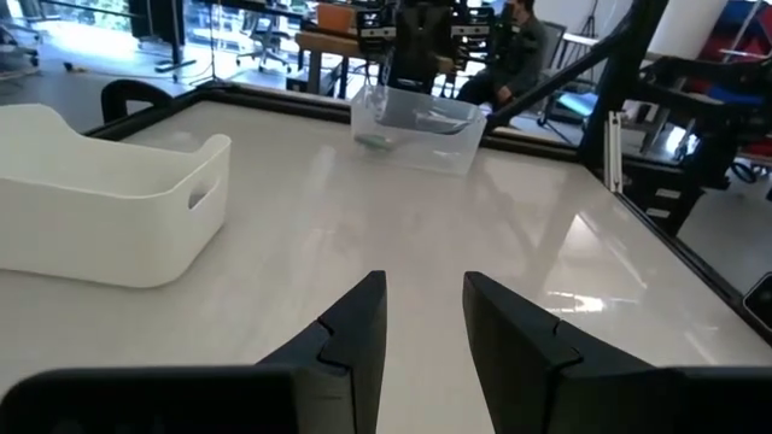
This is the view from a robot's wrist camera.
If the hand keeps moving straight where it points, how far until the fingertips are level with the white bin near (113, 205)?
139mm
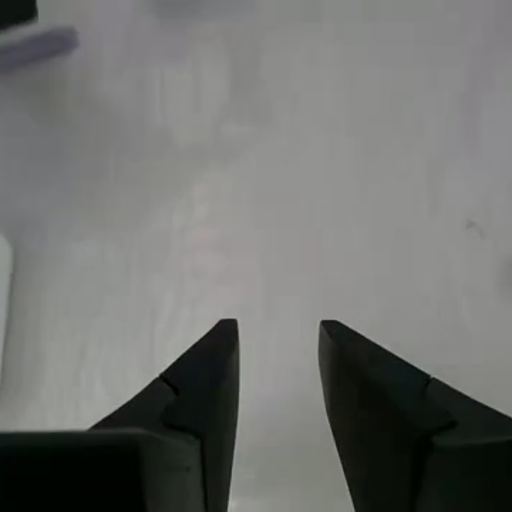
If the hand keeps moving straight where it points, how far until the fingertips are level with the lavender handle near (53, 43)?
300mm
